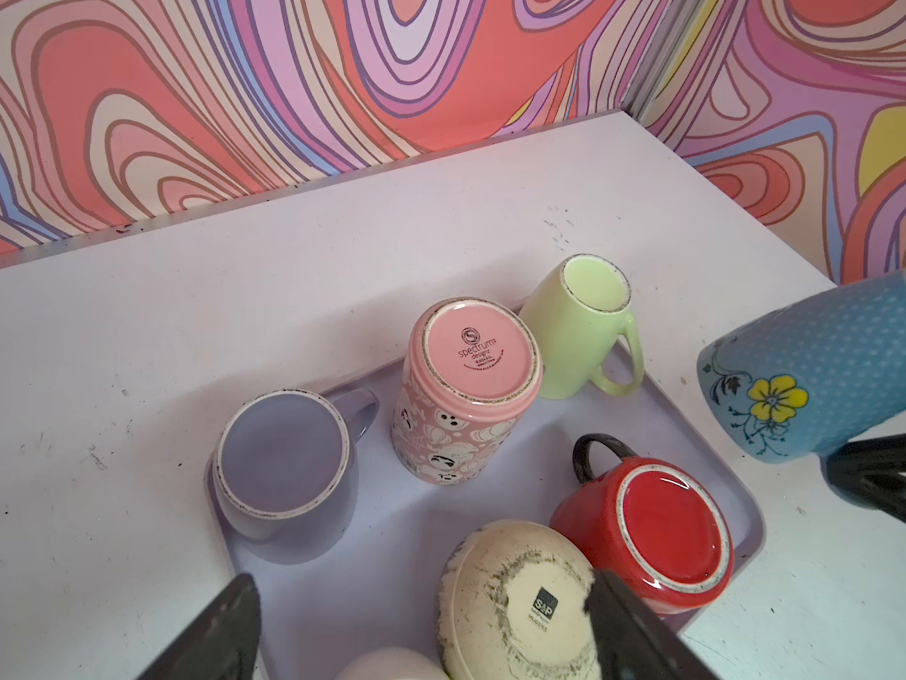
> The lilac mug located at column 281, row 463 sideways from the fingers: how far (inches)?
That's 3.1 in left.
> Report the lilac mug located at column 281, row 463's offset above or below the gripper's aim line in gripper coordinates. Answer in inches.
Shift 2.9 in down.
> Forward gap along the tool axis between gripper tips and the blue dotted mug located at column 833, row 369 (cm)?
13.1 cm in the pointing direction.
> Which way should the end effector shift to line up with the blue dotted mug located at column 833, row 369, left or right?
My answer: right.
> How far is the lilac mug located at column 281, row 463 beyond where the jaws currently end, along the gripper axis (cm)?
The lilac mug located at column 281, row 463 is 13.1 cm ahead.
